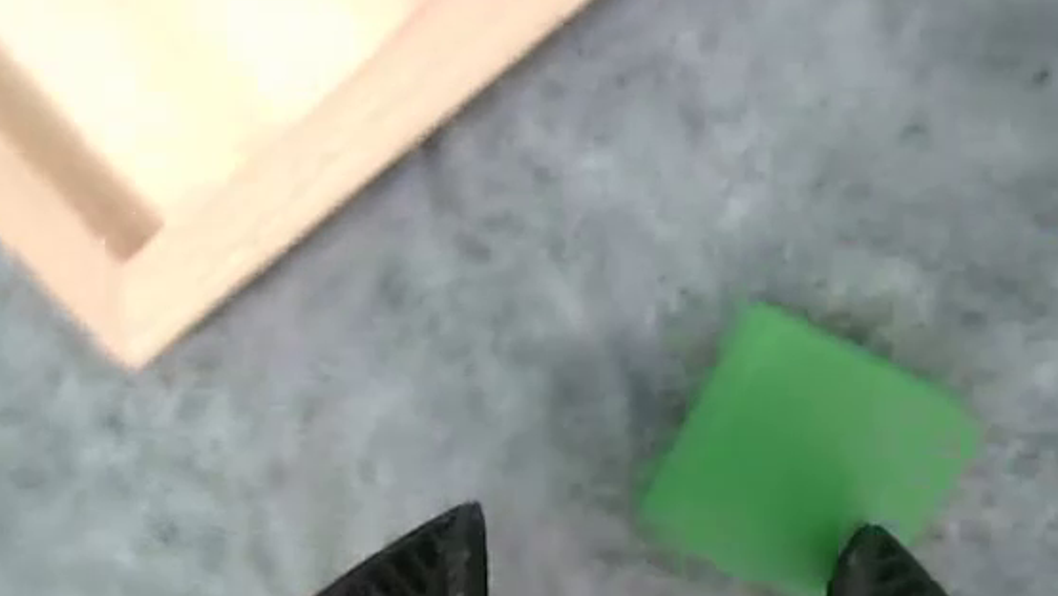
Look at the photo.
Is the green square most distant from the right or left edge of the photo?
left
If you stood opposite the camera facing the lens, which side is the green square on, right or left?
left
